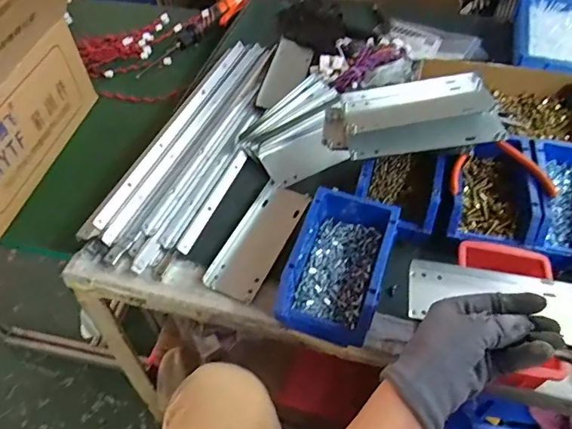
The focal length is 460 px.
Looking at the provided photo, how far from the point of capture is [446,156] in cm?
57.8

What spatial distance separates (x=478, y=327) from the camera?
36.3 cm

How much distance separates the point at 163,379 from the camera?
0.816 meters

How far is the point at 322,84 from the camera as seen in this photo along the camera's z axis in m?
0.734

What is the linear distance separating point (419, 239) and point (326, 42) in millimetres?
528

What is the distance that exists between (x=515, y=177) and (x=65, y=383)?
4.005 feet

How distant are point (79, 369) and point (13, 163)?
31.08 inches

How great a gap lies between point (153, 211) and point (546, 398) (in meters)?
0.490

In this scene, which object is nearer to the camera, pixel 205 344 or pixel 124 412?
pixel 205 344

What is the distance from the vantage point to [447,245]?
547 millimetres

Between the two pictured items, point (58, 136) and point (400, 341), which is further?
point (58, 136)

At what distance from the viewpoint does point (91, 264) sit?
0.559m

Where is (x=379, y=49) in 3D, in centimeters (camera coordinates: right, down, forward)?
(16.0, -28.1, 78.5)

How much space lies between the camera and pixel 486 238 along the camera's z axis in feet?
1.791

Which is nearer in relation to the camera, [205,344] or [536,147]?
[536,147]

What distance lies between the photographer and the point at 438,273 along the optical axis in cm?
49.4

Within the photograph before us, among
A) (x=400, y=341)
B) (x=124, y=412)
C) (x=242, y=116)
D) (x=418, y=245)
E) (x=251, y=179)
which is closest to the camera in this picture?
(x=400, y=341)

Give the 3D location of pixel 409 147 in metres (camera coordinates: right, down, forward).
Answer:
(0.146, -0.079, 0.545)

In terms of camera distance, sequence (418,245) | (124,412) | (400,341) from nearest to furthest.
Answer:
(400,341)
(418,245)
(124,412)

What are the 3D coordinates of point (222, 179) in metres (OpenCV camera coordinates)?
(-0.089, -0.049, 0.644)

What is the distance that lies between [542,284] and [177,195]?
442mm

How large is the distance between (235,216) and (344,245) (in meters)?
0.153

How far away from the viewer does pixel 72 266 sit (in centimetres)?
55.4
